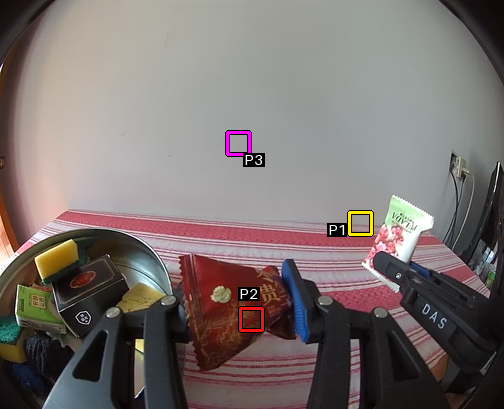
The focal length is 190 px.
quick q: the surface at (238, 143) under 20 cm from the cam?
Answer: no
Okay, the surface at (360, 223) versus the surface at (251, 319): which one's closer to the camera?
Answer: The surface at (251, 319) is closest.
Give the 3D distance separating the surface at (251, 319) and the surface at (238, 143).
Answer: Best guess: 33.2 cm.
